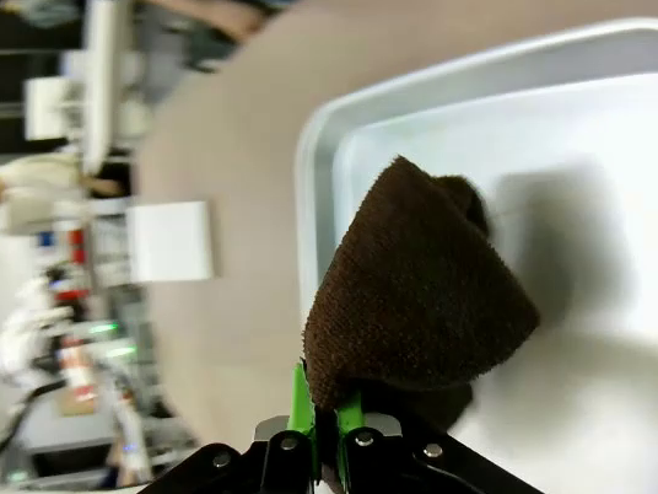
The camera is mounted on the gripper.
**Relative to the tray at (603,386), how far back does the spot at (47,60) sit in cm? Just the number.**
425.8

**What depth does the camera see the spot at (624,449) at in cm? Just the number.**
17.0

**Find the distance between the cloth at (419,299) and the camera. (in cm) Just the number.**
12.4

